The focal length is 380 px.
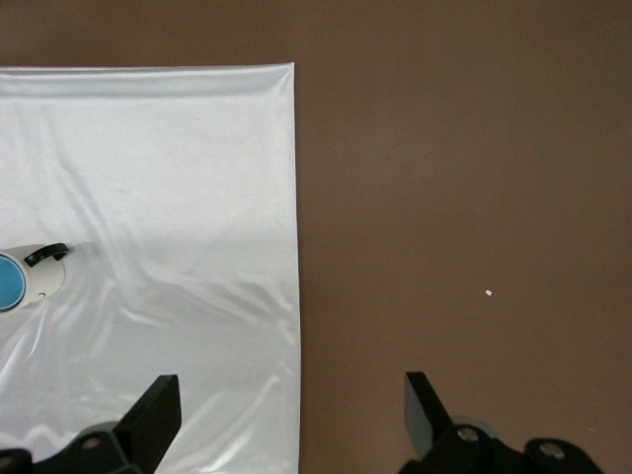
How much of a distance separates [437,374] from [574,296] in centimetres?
24.9

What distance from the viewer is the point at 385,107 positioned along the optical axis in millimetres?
570

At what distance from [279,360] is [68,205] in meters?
0.416

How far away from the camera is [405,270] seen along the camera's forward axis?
1.977 ft

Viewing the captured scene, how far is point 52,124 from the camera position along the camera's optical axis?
0.579m

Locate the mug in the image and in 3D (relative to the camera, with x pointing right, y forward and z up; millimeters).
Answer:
(41, 280), at (-407, 557, -62)

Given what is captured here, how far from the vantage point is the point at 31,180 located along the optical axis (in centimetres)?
59.0

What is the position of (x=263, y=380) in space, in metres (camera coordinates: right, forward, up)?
(-0.091, 0.629, -0.234)

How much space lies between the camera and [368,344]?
2.037 feet

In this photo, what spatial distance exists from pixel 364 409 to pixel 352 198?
0.351 meters

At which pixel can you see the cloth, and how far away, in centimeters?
(148, 197), 59.4 centimeters

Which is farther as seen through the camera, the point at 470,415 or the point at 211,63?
the point at 470,415

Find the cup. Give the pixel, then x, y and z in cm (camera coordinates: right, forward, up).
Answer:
(7, 282), at (-42.5, 51.8, -6.1)

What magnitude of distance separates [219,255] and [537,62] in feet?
1.832

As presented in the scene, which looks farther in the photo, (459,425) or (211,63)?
(211,63)

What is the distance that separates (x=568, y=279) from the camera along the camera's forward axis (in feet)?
1.965

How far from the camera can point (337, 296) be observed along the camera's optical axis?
24.05 inches

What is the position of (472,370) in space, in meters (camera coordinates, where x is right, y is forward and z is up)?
(0.253, 0.623, -0.217)

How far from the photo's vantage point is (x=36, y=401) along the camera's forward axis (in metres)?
0.643
